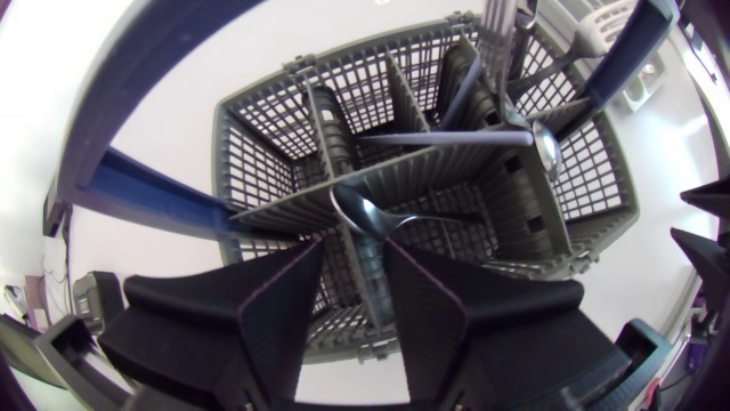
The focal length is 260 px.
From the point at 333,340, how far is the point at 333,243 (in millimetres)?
115

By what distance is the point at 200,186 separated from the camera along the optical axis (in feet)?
0.877

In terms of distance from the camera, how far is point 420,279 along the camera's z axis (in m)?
0.065

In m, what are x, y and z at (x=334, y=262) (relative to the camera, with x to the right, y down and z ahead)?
(-0.017, 0.065, 0.214)

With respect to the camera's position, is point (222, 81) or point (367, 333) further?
point (222, 81)

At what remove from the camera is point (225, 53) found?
0.322m

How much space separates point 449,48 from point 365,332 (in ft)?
0.568

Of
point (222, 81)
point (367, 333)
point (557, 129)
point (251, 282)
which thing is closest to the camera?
point (251, 282)

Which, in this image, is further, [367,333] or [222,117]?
[222,117]

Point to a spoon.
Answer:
(356,214)

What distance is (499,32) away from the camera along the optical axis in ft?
0.203

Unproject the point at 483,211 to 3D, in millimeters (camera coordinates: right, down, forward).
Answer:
(104, 21, 191)

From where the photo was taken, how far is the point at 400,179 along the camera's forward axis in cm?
13.7

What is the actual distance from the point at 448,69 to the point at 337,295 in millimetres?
196

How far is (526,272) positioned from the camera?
0.111 metres

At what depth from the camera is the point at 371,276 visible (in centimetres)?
11.8

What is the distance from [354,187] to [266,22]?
34.8cm

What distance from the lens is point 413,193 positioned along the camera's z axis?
0.182 meters
